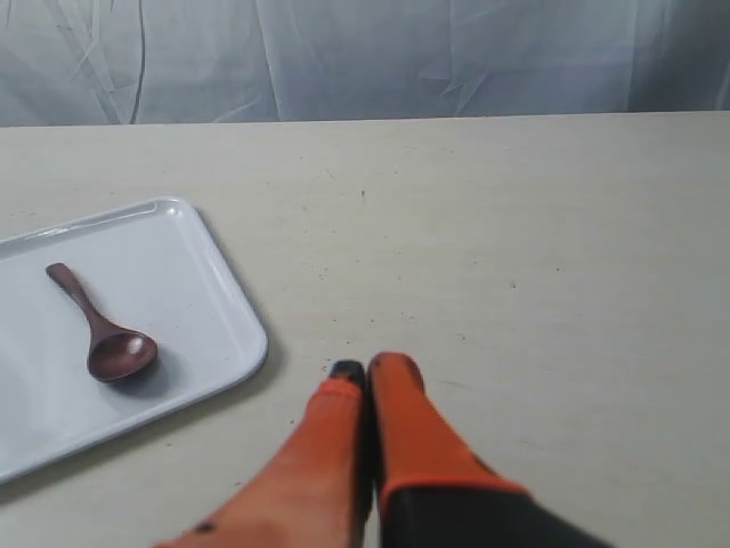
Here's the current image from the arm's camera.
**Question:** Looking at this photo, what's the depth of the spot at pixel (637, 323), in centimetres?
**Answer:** Looks like 36.9 centimetres.

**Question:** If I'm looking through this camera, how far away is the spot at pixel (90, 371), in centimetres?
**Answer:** The spot at pixel (90, 371) sits about 34.9 centimetres away.

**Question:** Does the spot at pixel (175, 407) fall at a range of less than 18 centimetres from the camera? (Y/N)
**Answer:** N.

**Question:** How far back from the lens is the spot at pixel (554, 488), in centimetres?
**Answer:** 28.1 centimetres.

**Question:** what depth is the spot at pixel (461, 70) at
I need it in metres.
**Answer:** I'd say 0.751 metres.

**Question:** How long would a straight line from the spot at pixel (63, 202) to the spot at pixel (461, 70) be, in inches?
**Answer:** Best guess: 19.9 inches.

